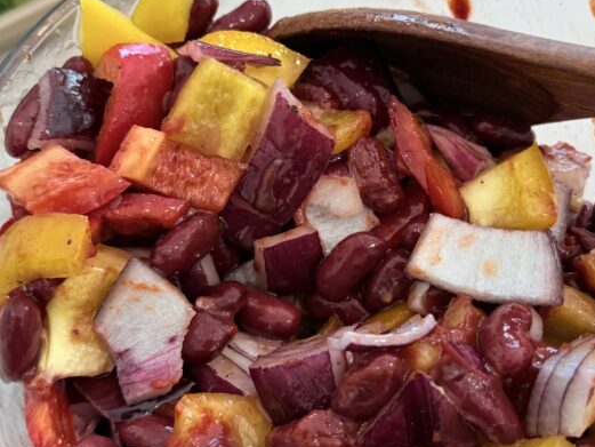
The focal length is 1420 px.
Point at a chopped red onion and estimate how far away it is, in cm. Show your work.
Location: (489, 262)
Edges: (413, 248), (562, 276)
Apparent span = √((562 − 413)² + (276 − 248)²) = 152 px
Real span ≈ 3.3 cm
Distance = focal length × real span ÷ apparent span = 1420 × 3.3 ÷ 152 = 30.8 cm
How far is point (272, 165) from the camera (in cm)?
31.1
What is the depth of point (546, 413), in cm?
29.2
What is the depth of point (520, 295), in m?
0.308
